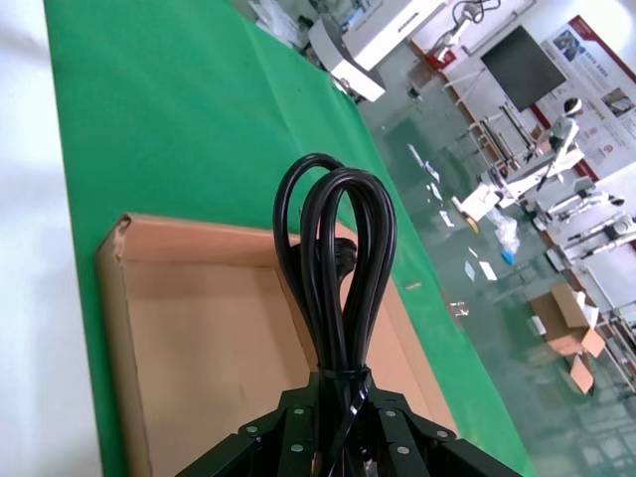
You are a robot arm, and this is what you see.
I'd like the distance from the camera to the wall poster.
Around 4872 mm
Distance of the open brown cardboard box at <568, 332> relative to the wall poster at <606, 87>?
Around 3447 mm
